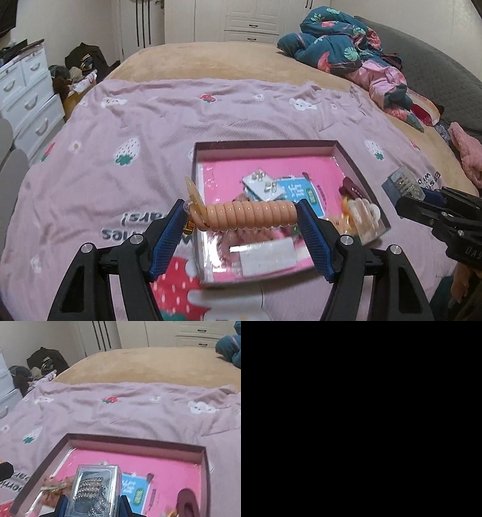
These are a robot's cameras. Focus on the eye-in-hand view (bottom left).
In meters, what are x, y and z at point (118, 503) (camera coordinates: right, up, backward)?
(0.000, -0.052, -0.102)

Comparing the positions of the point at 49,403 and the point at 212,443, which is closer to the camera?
the point at 212,443

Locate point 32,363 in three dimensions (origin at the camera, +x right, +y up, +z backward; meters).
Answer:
(-1.068, 0.757, -2.002)

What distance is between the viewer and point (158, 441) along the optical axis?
1.121 feet

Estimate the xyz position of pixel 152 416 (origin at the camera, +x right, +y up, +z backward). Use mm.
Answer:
(84, 7, -461)

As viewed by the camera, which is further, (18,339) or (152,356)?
(18,339)

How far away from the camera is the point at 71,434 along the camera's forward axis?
39.7 centimetres

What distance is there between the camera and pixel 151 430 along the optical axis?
0.416 metres

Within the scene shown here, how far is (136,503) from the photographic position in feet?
0.861

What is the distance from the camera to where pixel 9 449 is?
42.5 cm

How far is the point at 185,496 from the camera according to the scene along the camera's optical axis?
0.237 meters

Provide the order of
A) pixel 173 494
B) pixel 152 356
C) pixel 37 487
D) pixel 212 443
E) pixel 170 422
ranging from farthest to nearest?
pixel 152 356 > pixel 170 422 > pixel 212 443 > pixel 37 487 > pixel 173 494

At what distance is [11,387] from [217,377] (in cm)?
157.2

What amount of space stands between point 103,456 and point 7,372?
1476mm

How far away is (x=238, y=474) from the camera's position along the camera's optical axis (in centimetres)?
27.2

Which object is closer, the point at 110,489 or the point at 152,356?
the point at 110,489

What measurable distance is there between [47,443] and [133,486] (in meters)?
0.248

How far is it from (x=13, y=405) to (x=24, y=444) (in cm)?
121.2

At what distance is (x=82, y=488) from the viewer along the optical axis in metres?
0.106

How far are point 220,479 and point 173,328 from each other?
245.2 centimetres

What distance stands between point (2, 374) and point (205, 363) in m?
1.571

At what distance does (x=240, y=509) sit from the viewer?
21.5 centimetres

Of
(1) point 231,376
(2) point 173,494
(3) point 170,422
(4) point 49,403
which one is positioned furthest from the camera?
(1) point 231,376
